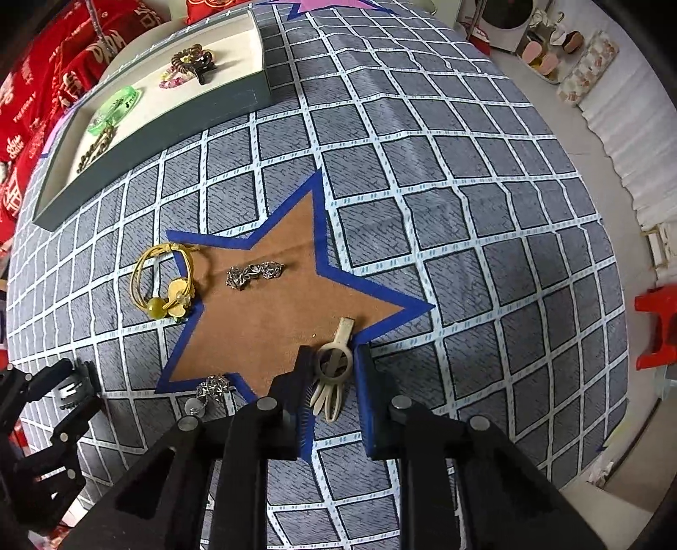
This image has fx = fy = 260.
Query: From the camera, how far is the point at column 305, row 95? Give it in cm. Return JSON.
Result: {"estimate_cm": 15.4}
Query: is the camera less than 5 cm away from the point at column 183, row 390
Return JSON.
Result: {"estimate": false}
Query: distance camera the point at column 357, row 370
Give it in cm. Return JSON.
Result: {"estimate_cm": 10.0}
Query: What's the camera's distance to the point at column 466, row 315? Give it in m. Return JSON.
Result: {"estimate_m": 0.125}
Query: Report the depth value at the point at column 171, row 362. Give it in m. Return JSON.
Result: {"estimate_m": 0.126}
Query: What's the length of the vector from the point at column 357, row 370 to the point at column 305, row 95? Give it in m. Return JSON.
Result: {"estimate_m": 0.187}
